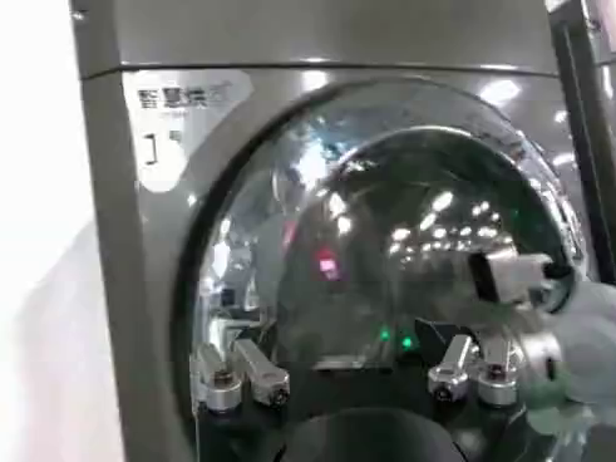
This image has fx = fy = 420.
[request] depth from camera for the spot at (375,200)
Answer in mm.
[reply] 477
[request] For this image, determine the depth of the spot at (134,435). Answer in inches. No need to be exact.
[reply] 16
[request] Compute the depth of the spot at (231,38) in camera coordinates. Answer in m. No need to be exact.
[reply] 0.46
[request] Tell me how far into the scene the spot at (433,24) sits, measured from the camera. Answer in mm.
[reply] 552
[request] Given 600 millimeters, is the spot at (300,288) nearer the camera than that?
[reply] yes
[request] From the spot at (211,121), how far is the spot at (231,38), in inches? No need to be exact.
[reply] 4
